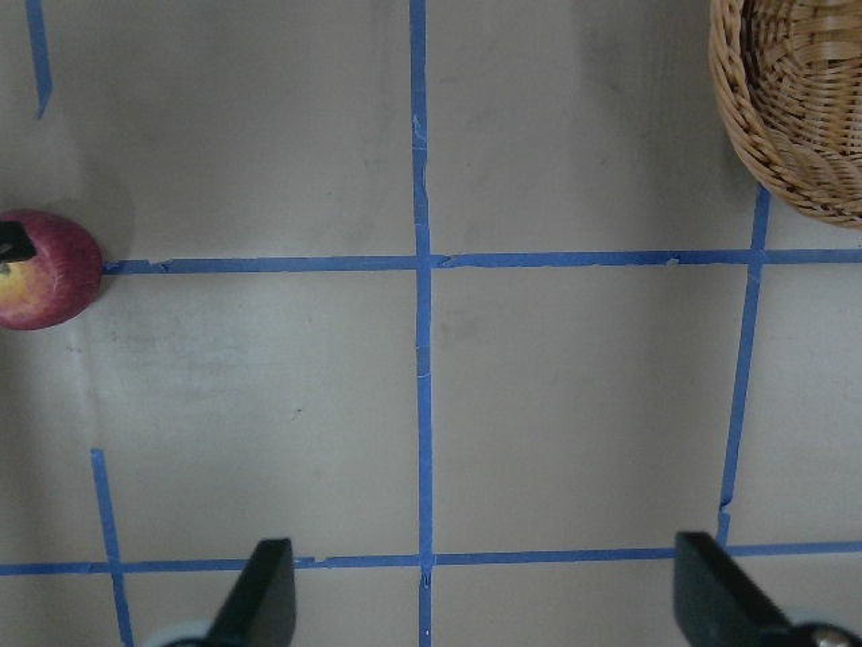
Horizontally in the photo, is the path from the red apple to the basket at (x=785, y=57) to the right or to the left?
right
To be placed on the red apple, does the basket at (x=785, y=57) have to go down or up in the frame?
down
